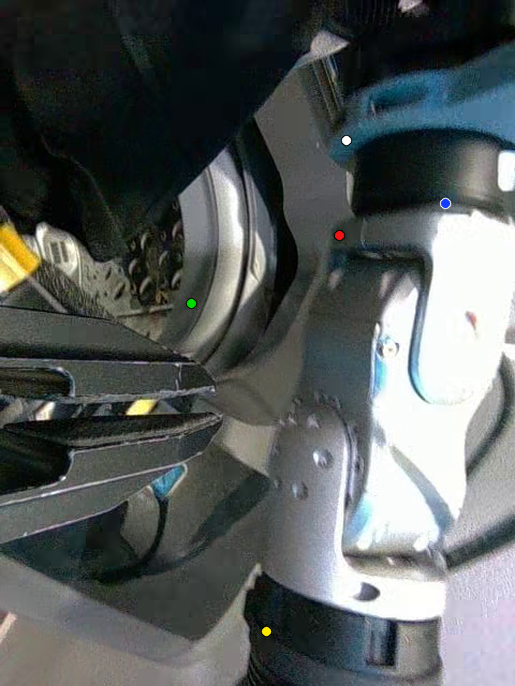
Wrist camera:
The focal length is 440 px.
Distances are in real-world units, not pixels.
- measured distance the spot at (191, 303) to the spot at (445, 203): 15.2 inches
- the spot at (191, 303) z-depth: 18.7 inches
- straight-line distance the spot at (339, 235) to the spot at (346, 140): 1.0 inches
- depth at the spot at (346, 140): 4.8 inches
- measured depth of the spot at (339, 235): 5.0 inches
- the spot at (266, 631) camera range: 5.0 inches
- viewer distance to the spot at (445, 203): 4.3 inches
